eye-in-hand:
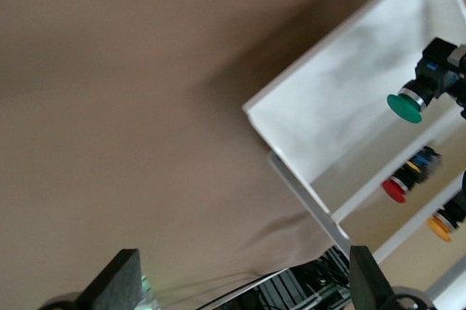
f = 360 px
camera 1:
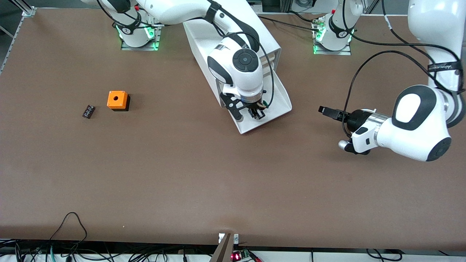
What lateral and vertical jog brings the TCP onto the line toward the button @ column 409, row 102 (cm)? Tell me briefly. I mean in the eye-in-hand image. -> 16.5 cm right and 6.3 cm up to line up with the button @ column 409, row 102.
